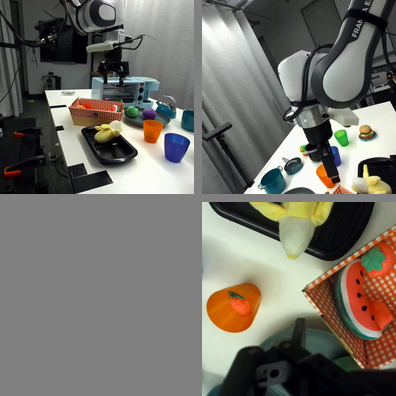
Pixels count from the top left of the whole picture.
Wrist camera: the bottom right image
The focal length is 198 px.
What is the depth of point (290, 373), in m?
0.112
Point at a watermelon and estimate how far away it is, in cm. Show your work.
Pixel: (355, 302)
Edge pixels: (341, 272), (379, 337)
Size in the image = √((379 − 341)² + (337 − 272)²) = 75 px
Real size ≈ 11.9 cm
Distance = focal length × real size / size in the image = 198 × 11.9 / 75 = 31.4 cm
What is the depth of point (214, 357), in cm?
46.6
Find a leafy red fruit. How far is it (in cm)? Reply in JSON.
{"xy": [379, 259], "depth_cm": 29.6}
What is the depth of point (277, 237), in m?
0.325
